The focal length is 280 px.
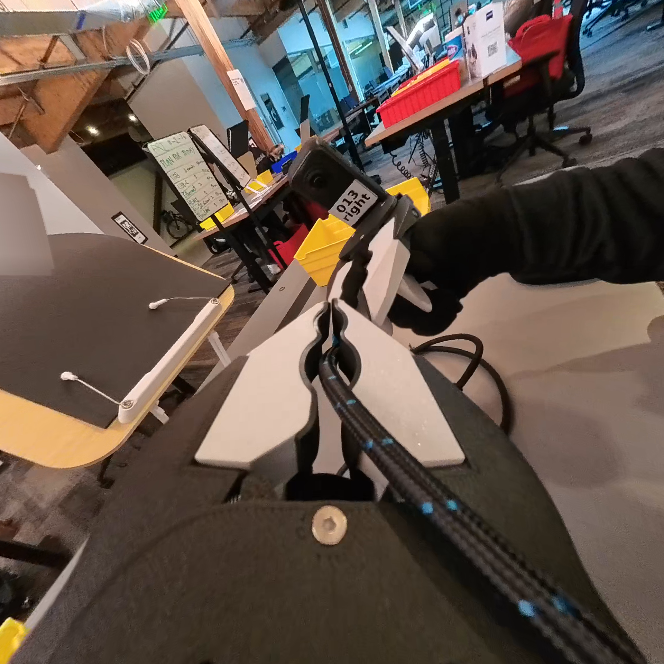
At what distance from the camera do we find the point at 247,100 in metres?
3.796

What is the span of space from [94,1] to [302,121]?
2149 millimetres

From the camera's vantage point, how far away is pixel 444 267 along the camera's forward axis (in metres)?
0.247

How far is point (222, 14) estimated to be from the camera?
3512mm

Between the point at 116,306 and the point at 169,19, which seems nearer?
the point at 116,306

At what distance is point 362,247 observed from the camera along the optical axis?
0.790ft

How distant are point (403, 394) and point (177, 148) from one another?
150.9 cm

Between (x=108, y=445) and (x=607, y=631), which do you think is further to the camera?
(x=108, y=445)

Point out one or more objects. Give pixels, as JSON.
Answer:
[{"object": "braided HDMI cable", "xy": [362, 417]}]

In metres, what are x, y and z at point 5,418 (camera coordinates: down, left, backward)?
(0.093, 0.351, -0.299)

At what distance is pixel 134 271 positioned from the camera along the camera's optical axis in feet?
1.521

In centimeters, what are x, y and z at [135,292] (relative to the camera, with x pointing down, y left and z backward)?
(-6.3, 31.0, -43.8)

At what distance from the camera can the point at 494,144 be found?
2.576 metres

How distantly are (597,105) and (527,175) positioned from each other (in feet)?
3.935

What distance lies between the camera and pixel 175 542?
0.154 feet

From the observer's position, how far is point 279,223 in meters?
2.917

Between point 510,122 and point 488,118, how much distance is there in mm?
182

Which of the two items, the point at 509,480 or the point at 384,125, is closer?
the point at 509,480
